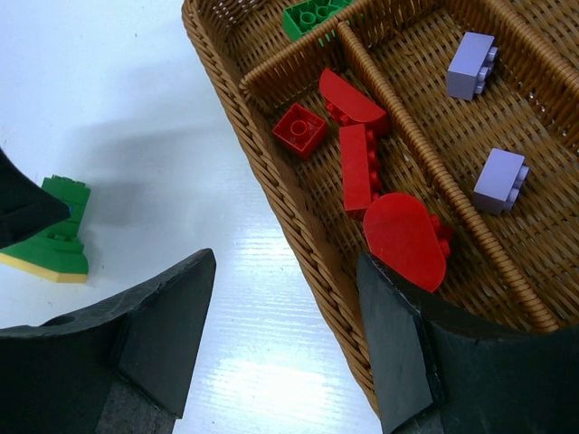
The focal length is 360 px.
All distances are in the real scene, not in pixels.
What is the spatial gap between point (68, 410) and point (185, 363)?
2.18 inches

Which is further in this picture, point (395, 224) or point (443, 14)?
point (443, 14)

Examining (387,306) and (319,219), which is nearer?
(387,306)

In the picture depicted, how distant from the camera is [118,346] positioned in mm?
73

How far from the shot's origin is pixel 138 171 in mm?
363

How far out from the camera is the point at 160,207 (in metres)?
0.345

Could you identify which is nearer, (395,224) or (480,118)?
(395,224)

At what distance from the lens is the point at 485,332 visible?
2.65 inches

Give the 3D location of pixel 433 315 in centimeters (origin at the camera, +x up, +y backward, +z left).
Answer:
(-2.3, -8.2, -3.2)

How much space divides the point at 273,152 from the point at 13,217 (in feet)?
0.711

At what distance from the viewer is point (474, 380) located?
0.053 meters

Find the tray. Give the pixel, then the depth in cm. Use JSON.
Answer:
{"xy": [271, 181], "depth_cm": 24.6}

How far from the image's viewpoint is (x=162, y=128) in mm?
363

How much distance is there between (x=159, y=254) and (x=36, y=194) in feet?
0.369

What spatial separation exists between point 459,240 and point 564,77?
0.374 ft

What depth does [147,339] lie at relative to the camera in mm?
87

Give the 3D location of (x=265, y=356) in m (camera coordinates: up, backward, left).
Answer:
(-0.112, -0.281, 0.025)

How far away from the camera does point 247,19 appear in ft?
1.140
